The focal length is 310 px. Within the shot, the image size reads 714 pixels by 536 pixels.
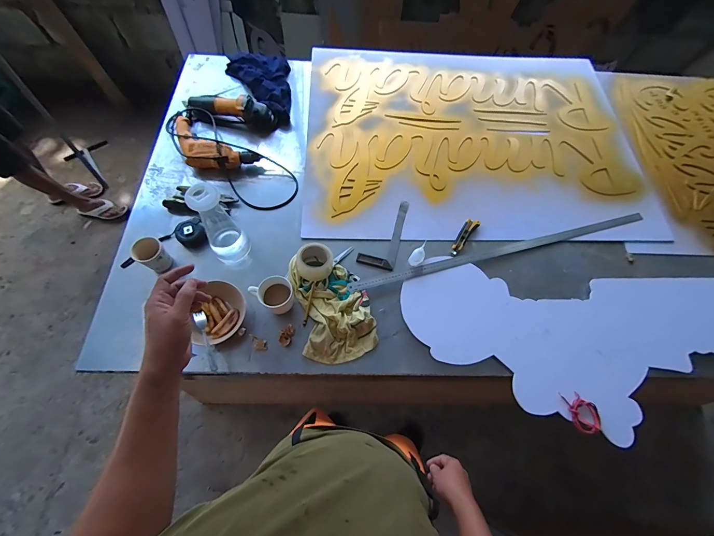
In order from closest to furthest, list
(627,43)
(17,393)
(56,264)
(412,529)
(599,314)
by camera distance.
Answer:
(412,529) → (599,314) → (17,393) → (56,264) → (627,43)

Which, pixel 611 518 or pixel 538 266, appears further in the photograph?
pixel 611 518

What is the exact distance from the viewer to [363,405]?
1.459 metres

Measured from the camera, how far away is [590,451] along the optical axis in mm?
1400

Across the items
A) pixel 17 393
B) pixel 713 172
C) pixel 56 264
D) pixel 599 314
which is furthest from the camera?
pixel 56 264

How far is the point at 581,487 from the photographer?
4.412ft

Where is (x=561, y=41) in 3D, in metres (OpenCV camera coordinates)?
(1.177, -1.299, 1.789)

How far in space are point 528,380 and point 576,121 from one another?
1040 millimetres

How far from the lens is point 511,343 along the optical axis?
848 mm

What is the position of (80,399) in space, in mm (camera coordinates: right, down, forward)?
(-1229, 583, 1416)

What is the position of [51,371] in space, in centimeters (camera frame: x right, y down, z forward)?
(-139.7, 47.5, 146.1)

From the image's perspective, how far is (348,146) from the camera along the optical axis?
3.659 feet

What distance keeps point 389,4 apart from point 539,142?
3.850 ft

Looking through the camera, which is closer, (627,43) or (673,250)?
(673,250)

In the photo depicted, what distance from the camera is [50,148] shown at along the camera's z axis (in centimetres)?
184.2

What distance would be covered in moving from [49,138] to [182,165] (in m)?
1.469

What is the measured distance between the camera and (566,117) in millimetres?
1222

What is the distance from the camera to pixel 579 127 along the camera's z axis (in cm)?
120.3

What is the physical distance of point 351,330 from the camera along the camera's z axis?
832 mm

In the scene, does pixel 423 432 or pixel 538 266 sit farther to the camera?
pixel 423 432

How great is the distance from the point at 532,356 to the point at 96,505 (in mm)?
903

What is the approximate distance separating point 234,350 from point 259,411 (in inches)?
31.63

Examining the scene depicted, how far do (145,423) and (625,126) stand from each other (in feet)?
5.703
